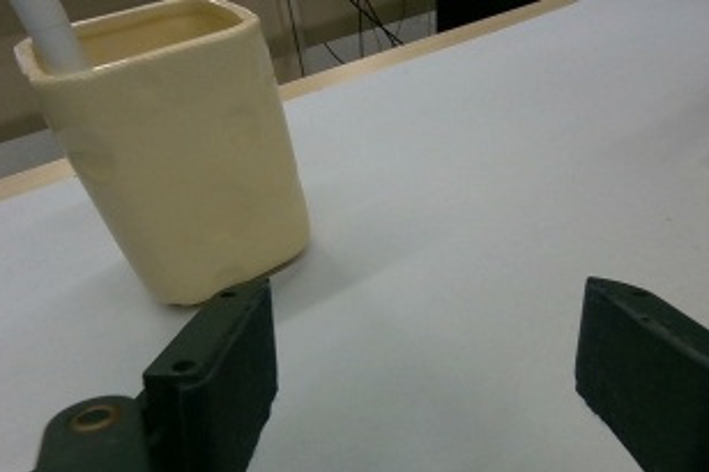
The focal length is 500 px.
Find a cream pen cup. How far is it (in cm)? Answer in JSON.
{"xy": [164, 118], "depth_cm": 17.6}
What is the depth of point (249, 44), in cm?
18.2
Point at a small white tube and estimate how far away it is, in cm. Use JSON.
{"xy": [42, 24], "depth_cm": 15.1}
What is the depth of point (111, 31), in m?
0.220
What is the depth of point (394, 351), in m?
0.204
